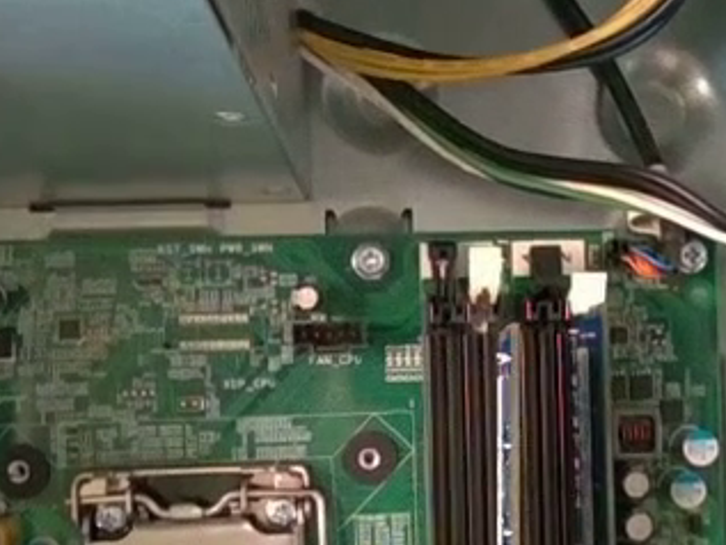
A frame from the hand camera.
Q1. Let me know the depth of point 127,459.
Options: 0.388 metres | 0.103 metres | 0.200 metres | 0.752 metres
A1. 0.200 metres

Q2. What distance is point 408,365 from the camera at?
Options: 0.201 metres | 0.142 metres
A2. 0.201 metres

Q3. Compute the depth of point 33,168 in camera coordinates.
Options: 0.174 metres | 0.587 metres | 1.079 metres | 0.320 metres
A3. 0.174 metres

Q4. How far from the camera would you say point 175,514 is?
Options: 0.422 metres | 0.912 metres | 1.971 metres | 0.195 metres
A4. 0.195 metres

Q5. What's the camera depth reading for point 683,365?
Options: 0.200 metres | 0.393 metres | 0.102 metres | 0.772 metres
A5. 0.200 metres

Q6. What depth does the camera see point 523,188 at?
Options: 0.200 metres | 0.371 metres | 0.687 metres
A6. 0.200 metres

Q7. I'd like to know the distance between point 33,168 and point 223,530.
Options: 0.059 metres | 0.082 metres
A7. 0.082 metres

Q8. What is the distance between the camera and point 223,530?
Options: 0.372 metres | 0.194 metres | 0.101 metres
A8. 0.194 metres

